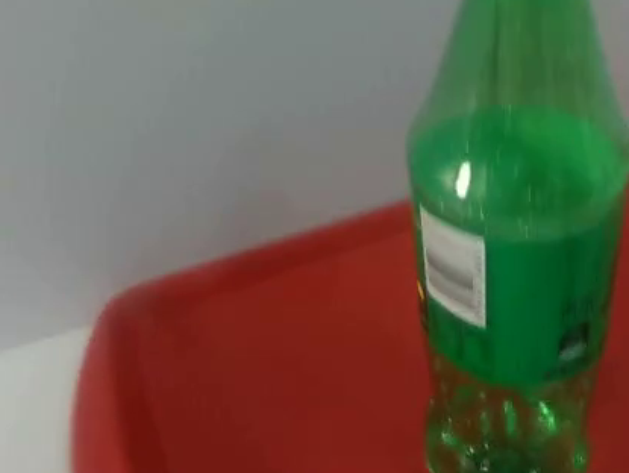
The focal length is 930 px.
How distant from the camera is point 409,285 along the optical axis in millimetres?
458

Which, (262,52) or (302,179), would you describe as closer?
(262,52)

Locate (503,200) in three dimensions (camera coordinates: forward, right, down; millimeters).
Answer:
(245, 50, -9)

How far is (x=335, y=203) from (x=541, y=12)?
0.254 meters

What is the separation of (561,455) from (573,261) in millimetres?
111

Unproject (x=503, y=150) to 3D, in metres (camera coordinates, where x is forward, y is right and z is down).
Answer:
(0.241, 0.049, -0.022)

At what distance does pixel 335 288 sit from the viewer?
46.1 cm

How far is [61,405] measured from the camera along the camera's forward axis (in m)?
0.433

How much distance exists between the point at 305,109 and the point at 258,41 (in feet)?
0.141

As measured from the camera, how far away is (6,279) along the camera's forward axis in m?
0.428

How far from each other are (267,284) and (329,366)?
2.45 inches

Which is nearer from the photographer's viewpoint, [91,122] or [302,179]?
[91,122]

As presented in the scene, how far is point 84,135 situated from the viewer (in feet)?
1.288

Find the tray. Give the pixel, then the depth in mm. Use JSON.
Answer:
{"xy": [226, 364], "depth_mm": 433}

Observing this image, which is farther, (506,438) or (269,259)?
(269,259)

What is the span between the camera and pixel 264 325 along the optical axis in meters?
0.449

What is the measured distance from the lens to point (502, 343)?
0.278 metres

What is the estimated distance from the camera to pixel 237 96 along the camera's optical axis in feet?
1.331
